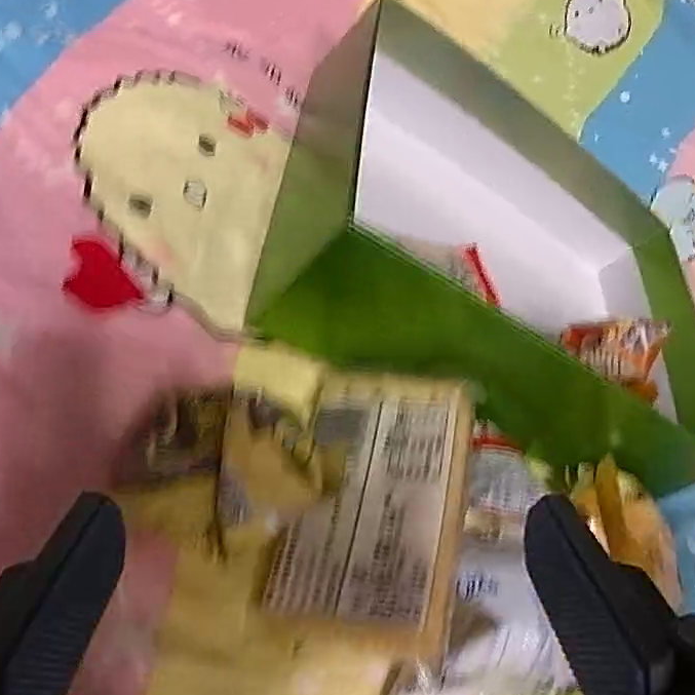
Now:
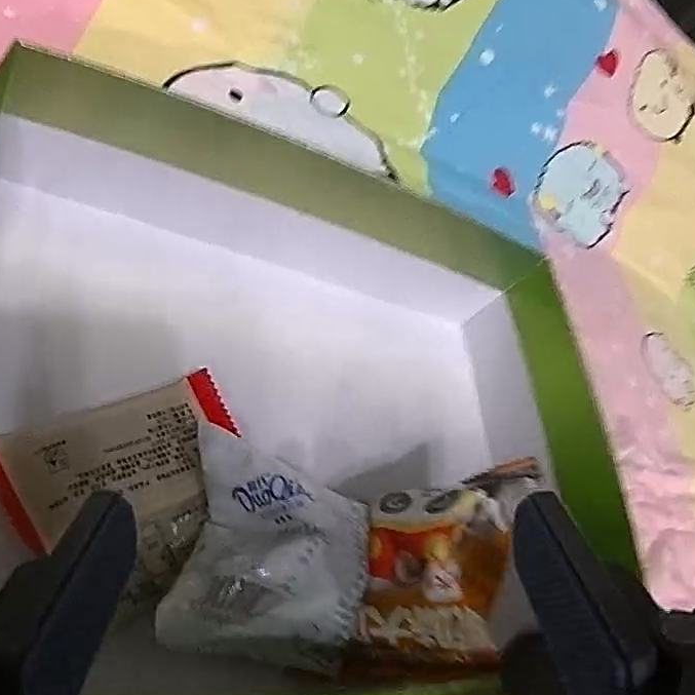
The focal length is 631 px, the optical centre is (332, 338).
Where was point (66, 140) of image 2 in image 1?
[387, 65]
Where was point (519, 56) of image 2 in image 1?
[648, 101]
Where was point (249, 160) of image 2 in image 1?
[499, 110]
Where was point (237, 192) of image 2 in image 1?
[483, 131]
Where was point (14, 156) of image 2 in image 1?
hidden
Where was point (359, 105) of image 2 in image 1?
hidden
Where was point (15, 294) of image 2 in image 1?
hidden
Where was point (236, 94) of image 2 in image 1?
hidden
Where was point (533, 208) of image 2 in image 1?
hidden
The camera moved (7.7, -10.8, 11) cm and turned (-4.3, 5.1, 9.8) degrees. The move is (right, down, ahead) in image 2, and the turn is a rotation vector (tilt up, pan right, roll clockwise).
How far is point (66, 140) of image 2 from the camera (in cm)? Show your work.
In image 1: (387, 65)
Lens distortion: too large to triangulate
Estimated depth ≈ 22.2 cm
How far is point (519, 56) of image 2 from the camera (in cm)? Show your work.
In image 1: (648, 101)
Lens distortion: too large to triangulate
Estimated depth ≈ 44.8 cm
